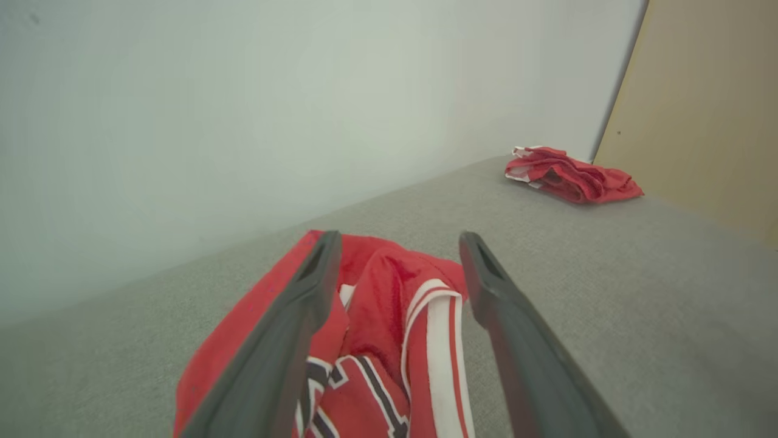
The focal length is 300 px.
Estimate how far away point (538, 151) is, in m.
0.428
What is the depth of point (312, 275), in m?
0.083
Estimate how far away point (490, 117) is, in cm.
74.4
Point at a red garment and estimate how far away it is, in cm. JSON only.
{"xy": [585, 183], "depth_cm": 38.4}
